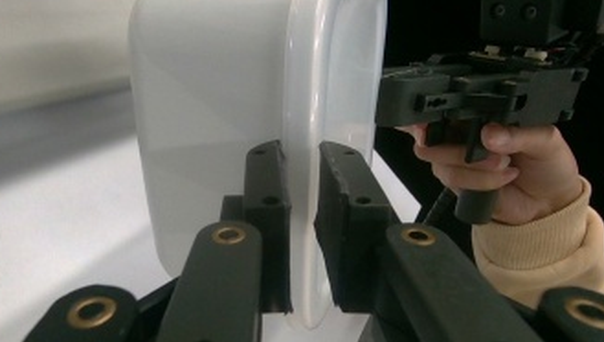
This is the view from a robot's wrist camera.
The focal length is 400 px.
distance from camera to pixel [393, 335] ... 7.5 centimetres
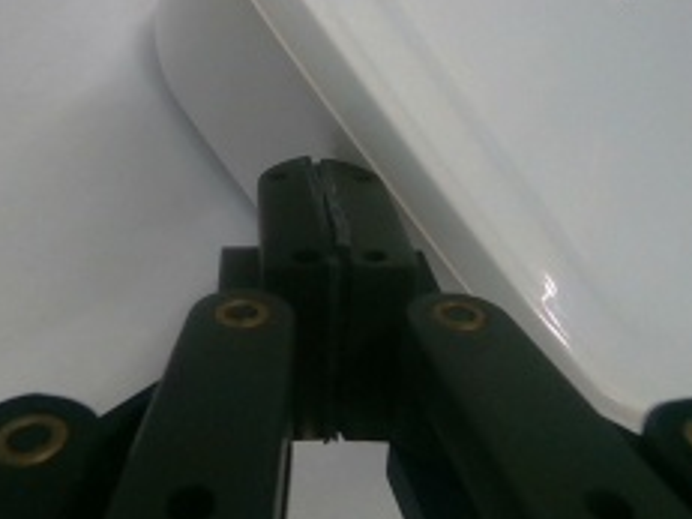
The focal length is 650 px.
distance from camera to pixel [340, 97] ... 10.2 centimetres
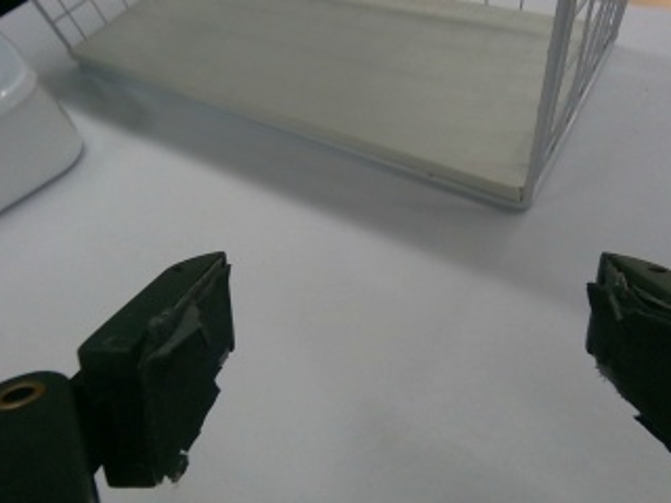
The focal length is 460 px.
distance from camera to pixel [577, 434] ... 16.8 centimetres
